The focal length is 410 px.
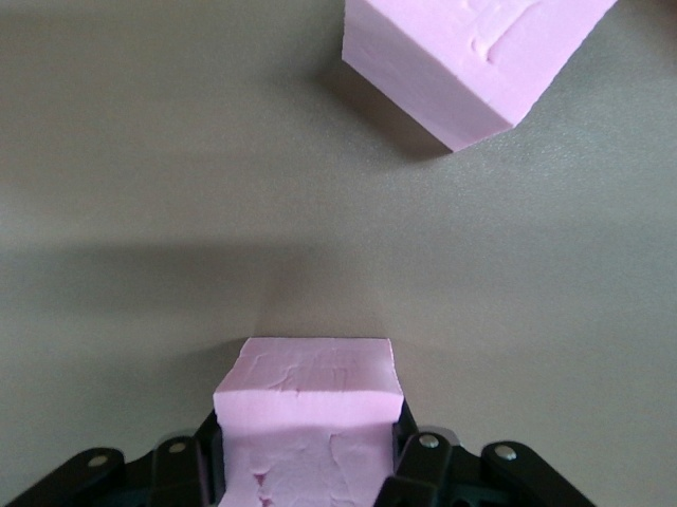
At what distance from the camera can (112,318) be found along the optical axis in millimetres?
182

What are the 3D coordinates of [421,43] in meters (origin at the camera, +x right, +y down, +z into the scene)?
(0.023, -0.059, 0.114)

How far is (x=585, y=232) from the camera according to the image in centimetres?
18.1

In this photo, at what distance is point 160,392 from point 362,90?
16.1 centimetres

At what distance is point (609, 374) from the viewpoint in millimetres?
188

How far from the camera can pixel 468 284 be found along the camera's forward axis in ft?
0.599

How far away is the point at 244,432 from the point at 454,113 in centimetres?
12.3

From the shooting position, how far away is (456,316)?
7.25 inches

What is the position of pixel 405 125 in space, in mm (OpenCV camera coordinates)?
(27, -55, 173)

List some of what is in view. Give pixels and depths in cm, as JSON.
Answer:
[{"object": "pink block", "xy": [308, 412], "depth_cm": 12.2}]

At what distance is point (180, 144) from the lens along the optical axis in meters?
0.173

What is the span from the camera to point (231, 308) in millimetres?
182

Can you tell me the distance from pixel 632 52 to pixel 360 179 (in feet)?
0.417

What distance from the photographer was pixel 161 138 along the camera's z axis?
17.2 centimetres

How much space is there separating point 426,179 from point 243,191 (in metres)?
0.079
